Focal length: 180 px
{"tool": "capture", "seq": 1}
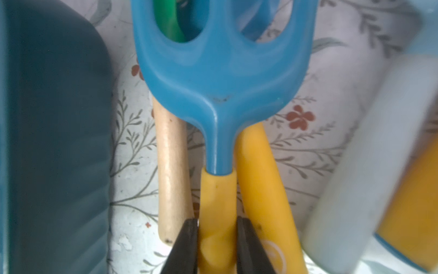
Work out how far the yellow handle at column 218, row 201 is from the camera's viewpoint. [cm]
7.7
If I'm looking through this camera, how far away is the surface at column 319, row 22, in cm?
9.9
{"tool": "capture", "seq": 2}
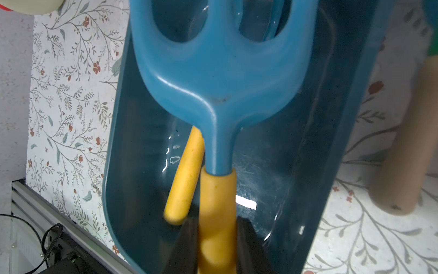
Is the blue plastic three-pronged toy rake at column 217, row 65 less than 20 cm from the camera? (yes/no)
yes
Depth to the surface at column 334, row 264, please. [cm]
15.1
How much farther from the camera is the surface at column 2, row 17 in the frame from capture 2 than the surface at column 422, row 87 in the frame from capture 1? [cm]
27.8
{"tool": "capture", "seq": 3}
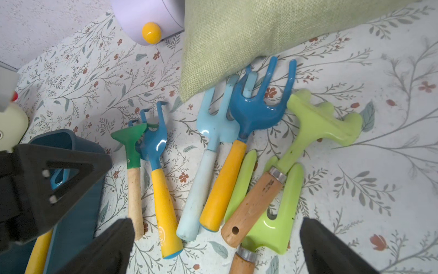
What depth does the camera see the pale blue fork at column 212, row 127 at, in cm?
25.0
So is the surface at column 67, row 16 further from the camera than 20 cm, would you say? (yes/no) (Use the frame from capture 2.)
yes
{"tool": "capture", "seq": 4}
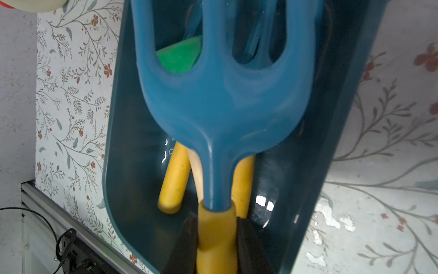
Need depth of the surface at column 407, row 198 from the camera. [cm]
12.8
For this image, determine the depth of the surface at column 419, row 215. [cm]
12.7
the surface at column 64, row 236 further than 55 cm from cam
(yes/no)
no
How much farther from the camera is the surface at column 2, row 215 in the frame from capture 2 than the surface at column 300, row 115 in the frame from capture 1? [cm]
31.7
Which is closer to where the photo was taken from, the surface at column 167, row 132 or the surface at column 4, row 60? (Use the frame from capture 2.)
surface at column 167, row 132
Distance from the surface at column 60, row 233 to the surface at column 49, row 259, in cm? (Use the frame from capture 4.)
8.2
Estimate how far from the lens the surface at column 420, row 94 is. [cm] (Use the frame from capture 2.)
11.0
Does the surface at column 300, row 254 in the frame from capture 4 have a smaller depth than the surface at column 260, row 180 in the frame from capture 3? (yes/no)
yes
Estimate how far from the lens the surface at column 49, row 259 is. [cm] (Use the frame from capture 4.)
39.3
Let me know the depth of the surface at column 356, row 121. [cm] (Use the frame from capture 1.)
10.1
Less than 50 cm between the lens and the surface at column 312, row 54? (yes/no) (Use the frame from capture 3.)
yes
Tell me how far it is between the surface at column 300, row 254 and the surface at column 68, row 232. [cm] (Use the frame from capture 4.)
39.8
